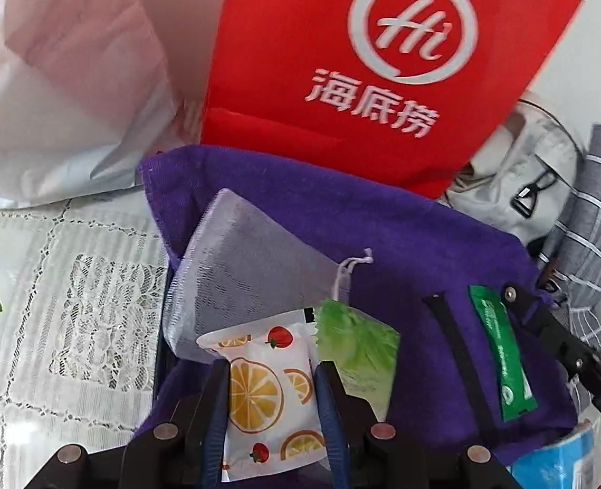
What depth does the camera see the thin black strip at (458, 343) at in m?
0.226 metres from the camera.
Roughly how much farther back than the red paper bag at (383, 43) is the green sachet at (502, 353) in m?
Depth difference is 0.063 metres.
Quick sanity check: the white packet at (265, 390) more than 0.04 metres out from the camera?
Yes.
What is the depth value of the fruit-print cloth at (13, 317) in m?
0.129 metres from the camera.
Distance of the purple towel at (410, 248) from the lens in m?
Approximately 0.261 metres.
